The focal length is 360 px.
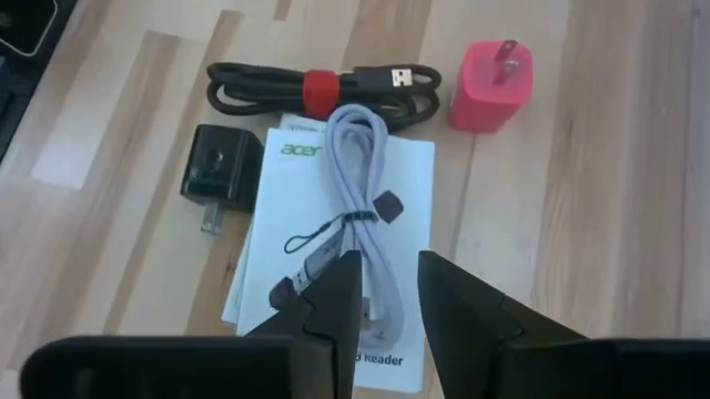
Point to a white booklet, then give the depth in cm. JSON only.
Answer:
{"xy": [334, 222], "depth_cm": 17.1}

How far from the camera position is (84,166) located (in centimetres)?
21.6

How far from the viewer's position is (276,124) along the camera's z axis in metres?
0.219

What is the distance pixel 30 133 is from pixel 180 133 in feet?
0.310

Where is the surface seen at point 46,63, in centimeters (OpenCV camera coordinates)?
(-20.1, -9.0, 23.0)

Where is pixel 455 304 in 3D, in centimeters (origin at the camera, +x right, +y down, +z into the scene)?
(2.1, 2.1, 7.6)

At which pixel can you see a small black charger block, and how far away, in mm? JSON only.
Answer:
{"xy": [220, 164], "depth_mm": 180}

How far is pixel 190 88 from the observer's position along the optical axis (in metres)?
0.226

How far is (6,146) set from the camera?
0.720ft

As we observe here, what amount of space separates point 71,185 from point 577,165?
11.85 inches

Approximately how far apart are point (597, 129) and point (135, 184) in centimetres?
27.9

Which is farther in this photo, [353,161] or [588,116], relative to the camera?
[588,116]

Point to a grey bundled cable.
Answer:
[366,190]

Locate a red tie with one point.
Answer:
[321, 90]

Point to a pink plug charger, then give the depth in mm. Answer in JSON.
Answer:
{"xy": [490, 85], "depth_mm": 181}

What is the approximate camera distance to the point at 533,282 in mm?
196

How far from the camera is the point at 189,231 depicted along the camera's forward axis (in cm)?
20.6

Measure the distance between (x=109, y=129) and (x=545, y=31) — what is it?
28.3cm

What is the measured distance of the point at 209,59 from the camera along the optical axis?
230 mm

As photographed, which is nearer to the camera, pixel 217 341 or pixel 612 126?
pixel 217 341

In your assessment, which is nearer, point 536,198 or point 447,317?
point 447,317

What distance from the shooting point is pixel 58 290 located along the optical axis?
0.200m
